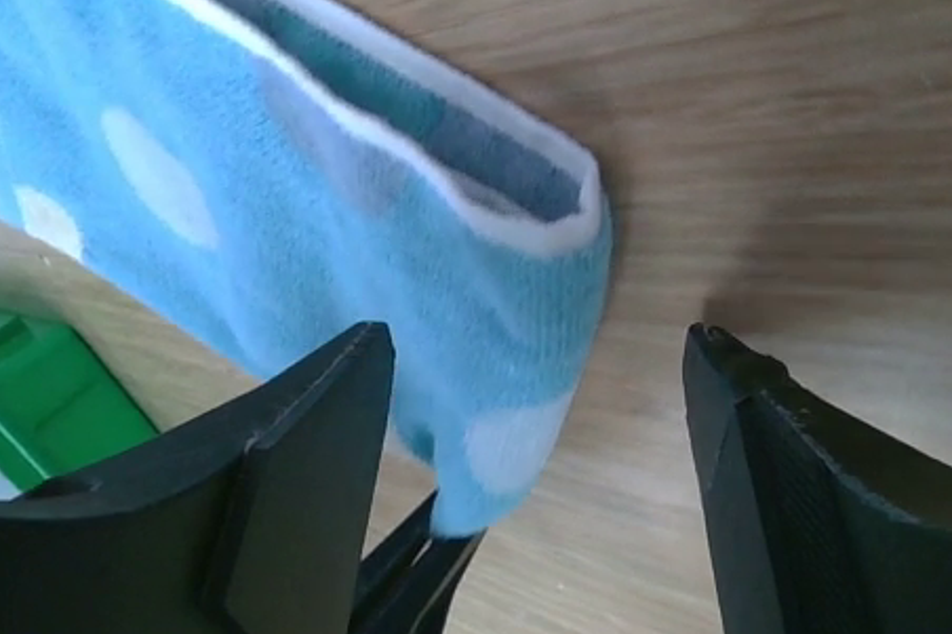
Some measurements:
Quick one: fingertip distance to the blue towel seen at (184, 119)? Answer: The fingertips are 10.5 cm from the blue towel.
